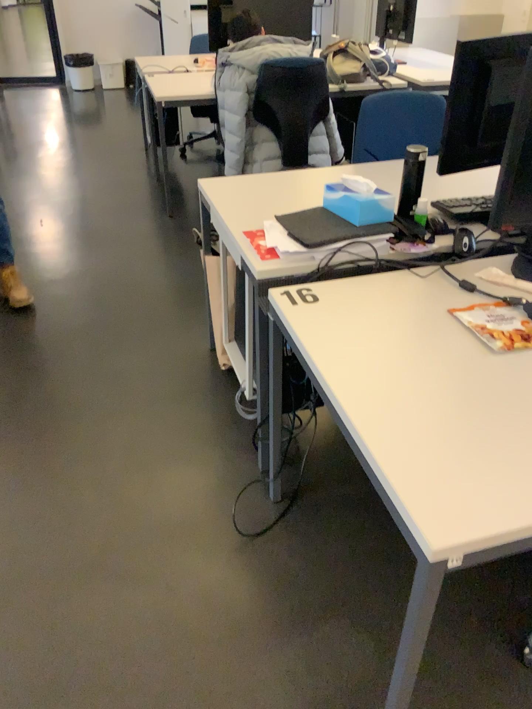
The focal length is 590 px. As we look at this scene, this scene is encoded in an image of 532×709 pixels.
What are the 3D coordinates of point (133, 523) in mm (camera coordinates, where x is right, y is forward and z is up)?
(-393, 1767, -527)

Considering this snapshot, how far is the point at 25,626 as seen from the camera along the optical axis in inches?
58.8

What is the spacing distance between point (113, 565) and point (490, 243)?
1.38 m

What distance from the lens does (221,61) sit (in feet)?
10.8

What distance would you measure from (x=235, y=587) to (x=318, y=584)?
0.73 ft

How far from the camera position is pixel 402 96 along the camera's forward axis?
241cm

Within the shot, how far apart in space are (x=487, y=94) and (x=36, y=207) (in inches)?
127

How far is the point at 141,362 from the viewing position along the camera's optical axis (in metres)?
2.48

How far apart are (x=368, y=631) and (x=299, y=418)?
65 cm

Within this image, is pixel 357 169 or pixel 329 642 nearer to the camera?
pixel 329 642

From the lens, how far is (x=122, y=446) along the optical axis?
2055 millimetres

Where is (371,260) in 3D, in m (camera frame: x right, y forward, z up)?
(0.28, 1.57, 0.23)

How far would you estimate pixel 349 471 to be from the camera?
1.93 metres

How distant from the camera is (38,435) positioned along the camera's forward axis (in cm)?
210

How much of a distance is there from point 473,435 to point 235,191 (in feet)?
4.39

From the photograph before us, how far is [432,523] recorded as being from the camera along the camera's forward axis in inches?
33.1

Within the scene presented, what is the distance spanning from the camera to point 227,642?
4.77 feet

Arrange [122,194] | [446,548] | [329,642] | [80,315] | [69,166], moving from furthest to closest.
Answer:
[69,166]
[122,194]
[80,315]
[329,642]
[446,548]

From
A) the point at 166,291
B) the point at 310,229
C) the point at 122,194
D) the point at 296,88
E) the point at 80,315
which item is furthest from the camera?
the point at 122,194

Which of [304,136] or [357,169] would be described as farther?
[304,136]

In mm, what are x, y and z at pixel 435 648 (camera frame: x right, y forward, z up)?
(411, 1432, -728)

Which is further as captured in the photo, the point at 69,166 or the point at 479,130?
the point at 69,166

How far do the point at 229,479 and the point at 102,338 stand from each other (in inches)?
41.7
